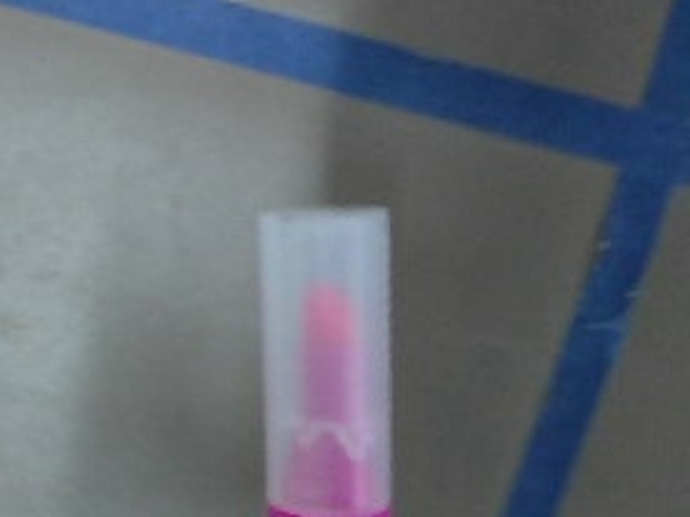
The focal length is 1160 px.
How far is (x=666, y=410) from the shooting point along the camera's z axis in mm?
211

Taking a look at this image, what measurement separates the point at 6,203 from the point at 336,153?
5.8cm

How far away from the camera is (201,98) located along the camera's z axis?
0.648ft

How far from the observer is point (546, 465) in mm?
210

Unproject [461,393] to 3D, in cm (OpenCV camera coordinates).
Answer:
(2.1, 2.4, 20.7)

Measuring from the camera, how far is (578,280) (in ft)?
0.678

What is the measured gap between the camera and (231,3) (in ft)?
0.643

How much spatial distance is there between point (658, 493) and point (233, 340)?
0.082m

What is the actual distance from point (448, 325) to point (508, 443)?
2.4 centimetres

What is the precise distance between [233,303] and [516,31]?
0.066m

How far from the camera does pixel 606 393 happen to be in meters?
0.210

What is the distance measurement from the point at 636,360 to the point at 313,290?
0.086 meters

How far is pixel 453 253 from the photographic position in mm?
204

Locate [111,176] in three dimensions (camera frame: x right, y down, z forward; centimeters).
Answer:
(-4.0, -1.4, 19.8)

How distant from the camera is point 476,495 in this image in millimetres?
210

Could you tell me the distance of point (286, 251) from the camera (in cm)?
14.7

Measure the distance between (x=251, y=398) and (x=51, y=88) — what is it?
6.4cm

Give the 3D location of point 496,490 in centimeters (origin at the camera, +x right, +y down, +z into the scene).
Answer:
(2.7, 4.2, 21.0)
